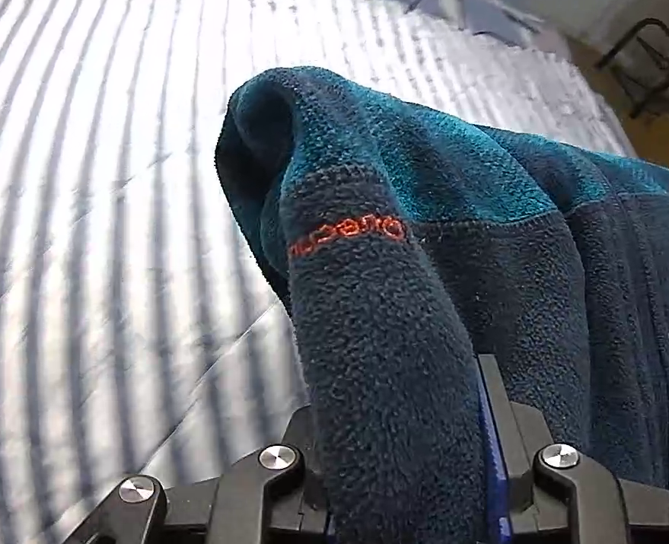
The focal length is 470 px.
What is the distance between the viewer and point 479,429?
90mm

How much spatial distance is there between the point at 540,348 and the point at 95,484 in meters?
0.186

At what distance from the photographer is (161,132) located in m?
0.267

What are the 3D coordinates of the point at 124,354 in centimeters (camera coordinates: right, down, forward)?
(-10.0, 3.9, 20.1)

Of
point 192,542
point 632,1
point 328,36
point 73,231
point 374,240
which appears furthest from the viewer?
point 632,1

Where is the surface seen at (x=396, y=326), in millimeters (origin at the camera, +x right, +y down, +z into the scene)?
(12, 11, 89)

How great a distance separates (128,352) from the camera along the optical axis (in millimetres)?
202

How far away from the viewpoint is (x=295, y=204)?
9.9 centimetres

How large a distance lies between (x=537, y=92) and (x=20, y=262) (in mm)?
542

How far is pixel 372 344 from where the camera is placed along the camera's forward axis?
0.286 ft

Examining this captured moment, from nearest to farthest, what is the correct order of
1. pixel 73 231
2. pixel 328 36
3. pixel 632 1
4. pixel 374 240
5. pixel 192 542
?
pixel 192 542 < pixel 374 240 < pixel 73 231 < pixel 328 36 < pixel 632 1

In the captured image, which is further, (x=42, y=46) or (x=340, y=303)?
(x=42, y=46)

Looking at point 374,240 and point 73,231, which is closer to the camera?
point 374,240

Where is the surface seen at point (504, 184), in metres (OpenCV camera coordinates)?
(0.053, -0.028, 0.137)

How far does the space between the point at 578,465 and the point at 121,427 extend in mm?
184

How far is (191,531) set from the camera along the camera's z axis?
0.071 meters

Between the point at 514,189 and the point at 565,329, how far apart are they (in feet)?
0.156

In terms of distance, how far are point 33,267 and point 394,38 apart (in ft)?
1.278

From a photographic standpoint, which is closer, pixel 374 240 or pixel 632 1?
pixel 374 240

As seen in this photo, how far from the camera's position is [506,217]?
132 millimetres

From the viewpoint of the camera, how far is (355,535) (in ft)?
0.246

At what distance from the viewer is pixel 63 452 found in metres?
0.168

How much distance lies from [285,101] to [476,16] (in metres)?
0.575
